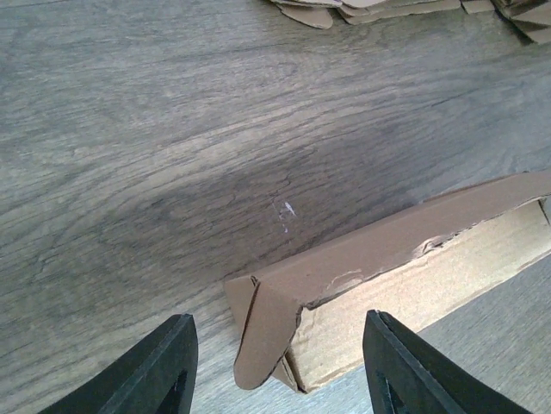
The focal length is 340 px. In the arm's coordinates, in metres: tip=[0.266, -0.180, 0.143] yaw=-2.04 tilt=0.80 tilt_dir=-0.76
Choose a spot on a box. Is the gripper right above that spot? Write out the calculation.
Box: pixel (330, 292)
Spot straight below the gripper: (267, 332)
Offset right in the image ≈ 0.013 m
Offset up in the image ≈ 0.011 m
Image right, in the arm's axes = (cos(yaw), sin(yaw)) = (cos(-2.04), sin(-2.04)) = (-0.452, -0.892)
Image up, in the arm's axes = (-sin(yaw), cos(yaw)) = (0.892, -0.452)
Move = offset right × image right + offset up × image up = 0.013 × (-0.452, -0.892) + 0.011 × (0.892, -0.452) = (0.004, -0.017) m
Goal = tip + move = (0.266, -0.180) + (0.004, -0.017) = (0.270, -0.197) m
Distance to move = √(0.004² + (-0.017)²) = 0.017 m
Lined up (within 0.02 m)? 0.017 < 0.02, so yes
